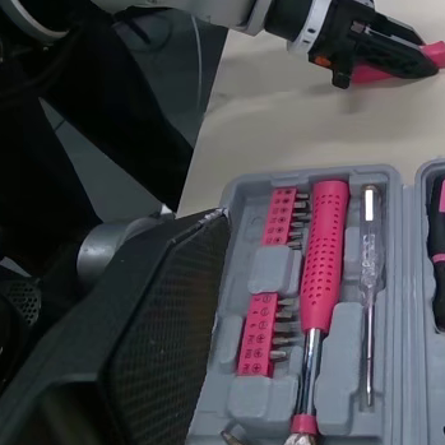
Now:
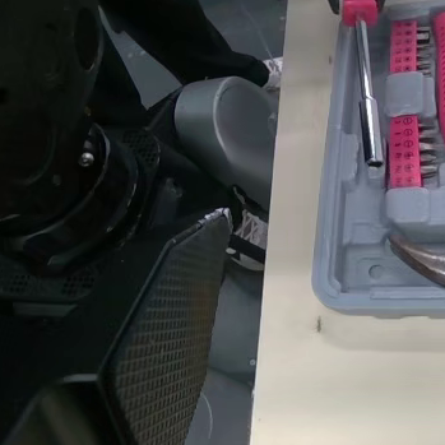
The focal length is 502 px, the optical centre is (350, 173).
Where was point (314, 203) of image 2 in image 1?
hidden
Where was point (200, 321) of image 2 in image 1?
on the gripper
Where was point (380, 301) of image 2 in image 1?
out of view
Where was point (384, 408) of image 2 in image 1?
out of view
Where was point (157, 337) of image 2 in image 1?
on the gripper
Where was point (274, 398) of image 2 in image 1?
out of view
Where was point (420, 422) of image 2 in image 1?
out of view
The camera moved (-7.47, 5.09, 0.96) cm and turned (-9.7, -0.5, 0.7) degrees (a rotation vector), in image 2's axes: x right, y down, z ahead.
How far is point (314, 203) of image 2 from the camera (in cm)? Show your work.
Same point in image 1: hidden, so can't triangulate
Depth ≈ 27.8 cm
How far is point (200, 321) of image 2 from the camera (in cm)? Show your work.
Same point in image 1: it moves with the camera, so can't triangulate
Depth ≈ 8.5 cm
